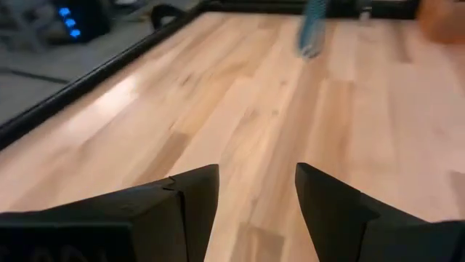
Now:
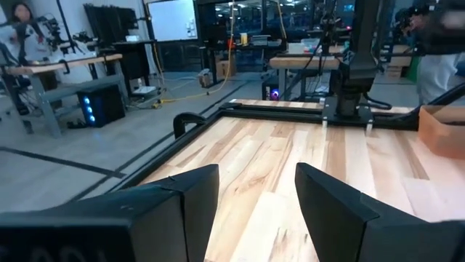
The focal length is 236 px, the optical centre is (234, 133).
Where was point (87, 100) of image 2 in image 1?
[65, 11]
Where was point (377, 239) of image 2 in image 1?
on the gripper
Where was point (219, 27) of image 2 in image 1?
out of view
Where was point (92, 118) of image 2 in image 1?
[75, 32]
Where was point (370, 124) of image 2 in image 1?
[365, 12]
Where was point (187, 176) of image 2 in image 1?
on the gripper
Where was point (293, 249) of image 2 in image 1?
[262, 120]
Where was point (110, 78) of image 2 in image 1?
out of view
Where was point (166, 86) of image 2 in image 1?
out of view
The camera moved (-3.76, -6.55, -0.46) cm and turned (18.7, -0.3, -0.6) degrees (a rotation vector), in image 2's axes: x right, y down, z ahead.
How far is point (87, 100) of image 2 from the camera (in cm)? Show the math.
In image 1: (65, 11)
Lens distortion: small
Corrected for the turn = (65, 11) rotated by (-18.7, 0.3, 0.6) degrees = (85, 96)
Shift in y = 96 - 100 = -4 px, too small to triangulate
Depth by eye ~ 299.8 cm
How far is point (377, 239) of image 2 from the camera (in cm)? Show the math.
In image 1: it moves with the camera, so can't triangulate
Depth by eye ~ 5.2 cm
